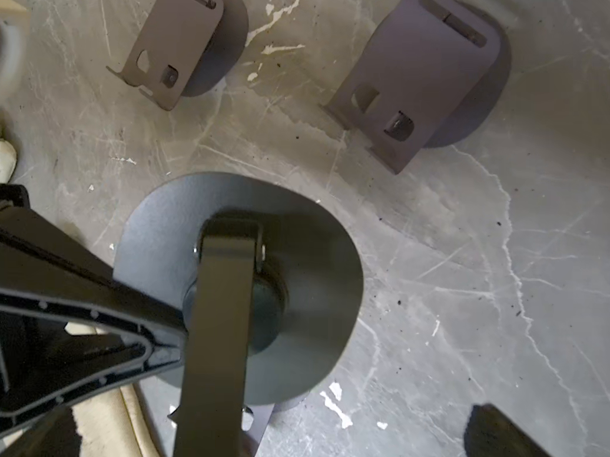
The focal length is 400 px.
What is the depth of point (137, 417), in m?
0.28
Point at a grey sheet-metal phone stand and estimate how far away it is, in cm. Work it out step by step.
Position in the image: (423, 86)
Opposite edges: (366, 45), (482, 122)
Size in the image = √((482 − 366)² + (122 − 45)²) = 139 px
Physical size ≈ 7.6 cm
Depth = focal length × physical size ÷ size in the image = 400 × 7.6 ÷ 139 = 21.9 cm
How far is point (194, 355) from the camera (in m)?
0.09
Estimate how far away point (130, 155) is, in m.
0.31
